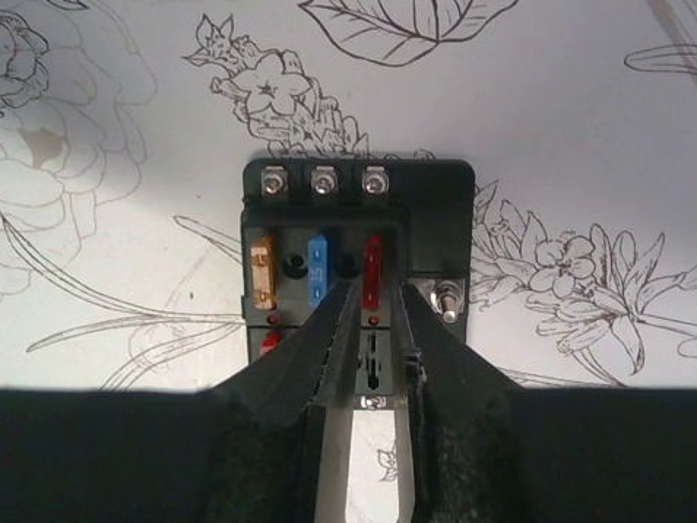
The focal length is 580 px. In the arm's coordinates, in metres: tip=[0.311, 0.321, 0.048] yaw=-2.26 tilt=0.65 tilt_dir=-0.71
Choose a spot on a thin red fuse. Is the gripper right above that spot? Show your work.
Thin red fuse: pixel (373, 246)
Spot straight below the gripper: (363, 269)
Gap right in the image ≈ 0.003 m
Gap up in the image ≈ 0.006 m
Image right, in the arm's axes = (cos(yaw), sin(yaw)) = (cos(-2.26), sin(-2.26)) = (-0.636, -0.772)
Image up, in the arm's axes = (-sin(yaw), cos(yaw)) = (0.772, -0.636)
Move = gap right × image right + gap up × image up = 0.003 × (-0.636, -0.772) + 0.006 × (0.772, -0.636) = (0.003, -0.006) m
Goal = tip + move = (0.311, 0.321) + (0.003, -0.006) = (0.314, 0.315) m
Distance to move = √(0.003² + (-0.006)²) = 0.007 m
Lined up (within 0.02 m)? 0.007 < 0.02, so yes
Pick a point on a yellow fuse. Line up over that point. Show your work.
Yellow fuse: pixel (263, 249)
Spot straight below the gripper: (363, 269)
Gap right in the image ≈ -0.029 m
Gap up in the image ≈ 0.006 m
Image right, in the arm's axes = (cos(yaw), sin(yaw)) = (cos(-2.26), sin(-2.26)) = (-0.636, -0.772)
Image up, in the arm's axes = (-sin(yaw), cos(yaw)) = (0.772, -0.636)
Move = gap right × image right + gap up × image up = -0.029 × (-0.636, -0.772) + 0.006 × (0.772, -0.636) = (0.023, 0.019) m
Goal = tip + move = (0.311, 0.321) + (0.023, 0.019) = (0.334, 0.340) m
Distance to move = √(0.023² + 0.019²) = 0.030 m
Lined up to begin with (within 0.02 m)? 0.030 ≥ 0.02, so no
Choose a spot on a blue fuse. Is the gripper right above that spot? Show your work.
Blue fuse: pixel (317, 249)
Spot straight below the gripper: (363, 269)
Gap right in the image ≈ -0.013 m
Gap up in the image ≈ 0.006 m
Image right, in the arm's axes = (cos(yaw), sin(yaw)) = (cos(-2.26), sin(-2.26)) = (-0.636, -0.772)
Image up, in the arm's axes = (-sin(yaw), cos(yaw)) = (0.772, -0.636)
Move = gap right × image right + gap up × image up = -0.013 × (-0.636, -0.772) + 0.006 × (0.772, -0.636) = (0.013, 0.006) m
Goal = tip + move = (0.311, 0.321) + (0.013, 0.006) = (0.324, 0.327) m
Distance to move = √(0.013² + 0.006²) = 0.014 m
Lined up (within 0.02 m)? 0.014 < 0.02, so yes
